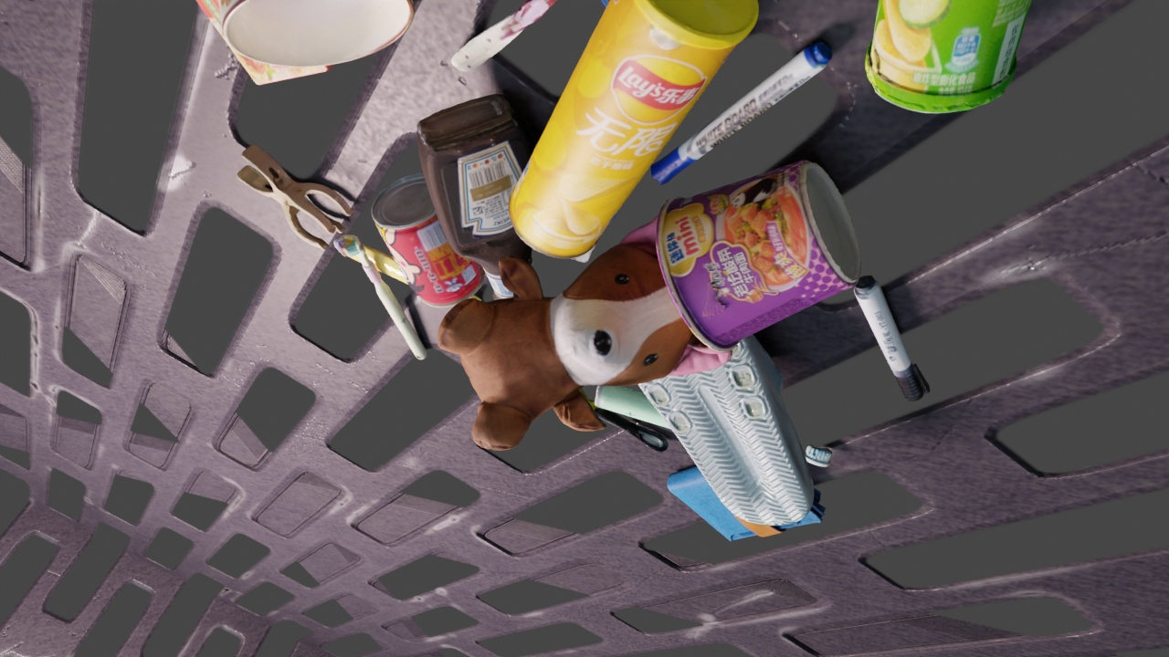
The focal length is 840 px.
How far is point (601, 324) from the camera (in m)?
0.542
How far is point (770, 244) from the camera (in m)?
0.490
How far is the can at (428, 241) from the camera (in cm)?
67.6
